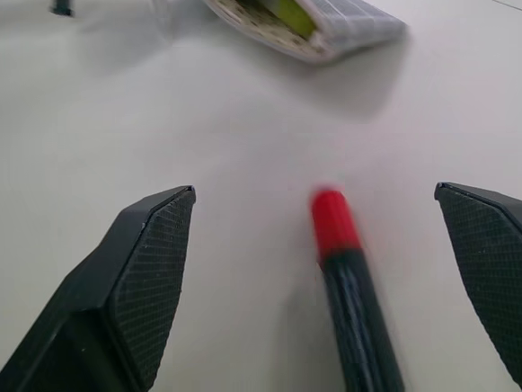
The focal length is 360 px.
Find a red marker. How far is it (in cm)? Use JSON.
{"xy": [368, 360], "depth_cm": 10.9}
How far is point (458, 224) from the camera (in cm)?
9.1
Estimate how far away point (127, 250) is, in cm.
6.4
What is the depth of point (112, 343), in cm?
5.7
